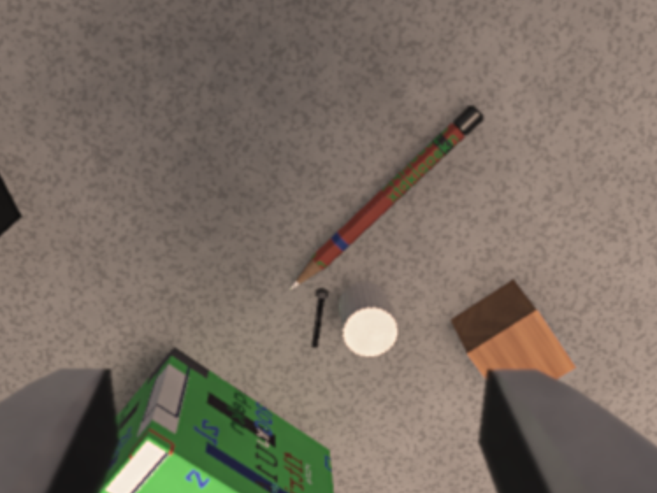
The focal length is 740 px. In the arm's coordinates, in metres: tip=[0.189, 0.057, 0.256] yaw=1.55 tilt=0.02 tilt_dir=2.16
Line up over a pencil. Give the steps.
Pencil: at (392, 192)
Going straight down, the gripper lands at: (290, 176)
Gap right in the picture: about 0.037 m
Gap up in the picture: about -0.004 m
Picture right, in the arm's axes = (cos(yaw), sin(yaw)) = (cos(1.55), sin(1.55)) = (0.021, 1.000)
Picture up, in the arm's axes = (-sin(yaw), cos(yaw)) = (-1.000, 0.021)
Move = gap right * picture right + gap up * picture up = 0.037 * (0.021, 1.000) + (-0.004) * (-1.000, 0.021) = (0.005, 0.037) m
Goal = tip + move = (0.189, 0.057) + (0.005, 0.037) = (0.194, 0.094) m
Distance to move = sqrt(0.005^2 + 0.037^2) = 0.037 m
Lined up already (within 0.02 m)? 0.037 >= 0.02, so no
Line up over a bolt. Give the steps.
Bolt: at (318, 316)
Going straight down, the gripper lands at: (290, 176)
Gap right in the picture: about 0.011 m
Gap up in the picture: about -0.057 m
Picture right, in the arm's axes = (cos(yaw), sin(yaw)) = (cos(1.55), sin(1.55)) = (0.021, 1.000)
Picture up, in the arm's axes = (-sin(yaw), cos(yaw)) = (-1.000, 0.021)
Move = gap right * picture right + gap up * picture up = 0.011 * (0.021, 1.000) + (-0.057) * (-1.000, 0.021) = (0.057, 0.010) m
Goal = tip + move = (0.189, 0.057) + (0.057, 0.010) = (0.246, 0.067) m
Distance to move = sqrt(0.057^2 + 0.010^2) = 0.058 m
Lined up already (within 0.02 m)? 0.058 >= 0.02, so no
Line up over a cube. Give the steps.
Cube: at (510, 334)
Going straight down, the gripper lands at: (290, 176)
Gap right in the picture: about 0.079 m
Gap up in the picture: about -0.051 m
Picture right, in the arm's axes = (cos(yaw), sin(yaw)) = (cos(1.55), sin(1.55)) = (0.021, 1.000)
Picture up, in the arm's axes = (-sin(yaw), cos(yaw)) = (-1.000, 0.021)
Move = gap right * picture right + gap up * picture up = 0.079 * (0.021, 1.000) + (-0.051) * (-1.000, 0.021) = (0.053, 0.078) m
Goal = tip + move = (0.189, 0.057) + (0.053, 0.078) = (0.242, 0.135) m
Distance to move = sqrt(0.053^2 + 0.078^2) = 0.094 m
Lined up already (within 0.02 m)? 0.094 >= 0.02, so no
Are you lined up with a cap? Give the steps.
Cap: at (368, 318)
Going straight down, the gripper lands at: (290, 176)
Gap right in the picture: about 0.028 m
Gap up in the picture: about -0.046 m
Picture right, in the arm's axes = (cos(yaw), sin(yaw)) = (cos(1.55), sin(1.55)) = (0.021, 1.000)
Picture up, in the arm's axes = (-sin(yaw), cos(yaw)) = (-1.000, 0.021)
Move = gap right * picture right + gap up * picture up = 0.028 * (0.021, 1.000) + (-0.046) * (-1.000, 0.021) = (0.047, 0.027) m
Goal = tip + move = (0.189, 0.057) + (0.047, 0.027) = (0.236, 0.084) m
Distance to move = sqrt(0.047^2 + 0.027^2) = 0.054 m
Lined up (within 0.02 m)? 0.054 >= 0.02, so no
